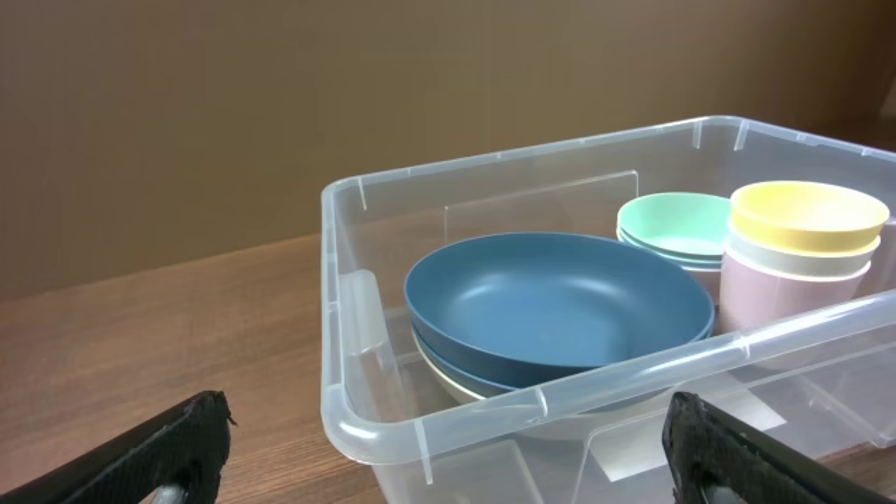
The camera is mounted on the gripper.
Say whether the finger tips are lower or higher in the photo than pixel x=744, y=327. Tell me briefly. The finger tips are lower in the photo.
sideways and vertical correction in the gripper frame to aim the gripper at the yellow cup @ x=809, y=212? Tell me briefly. Move the gripper 0.220 metres right and 0.026 metres down.
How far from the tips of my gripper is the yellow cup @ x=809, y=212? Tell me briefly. The yellow cup @ x=809, y=212 sits 0.290 metres from the gripper's fingertips.
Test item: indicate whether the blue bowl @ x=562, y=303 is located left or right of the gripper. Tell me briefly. Measured against the claw, the blue bowl @ x=562, y=303 lies right.
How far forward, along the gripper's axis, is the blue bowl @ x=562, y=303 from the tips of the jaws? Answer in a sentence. Measured along the approach axis, the fingertips are short of the blue bowl @ x=562, y=303 by 0.247 metres.
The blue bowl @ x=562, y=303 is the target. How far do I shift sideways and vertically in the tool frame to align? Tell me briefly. Shift 0.093 metres right and 0.129 metres down.
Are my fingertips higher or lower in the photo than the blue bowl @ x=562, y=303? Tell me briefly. The fingertips are lower in the photo.
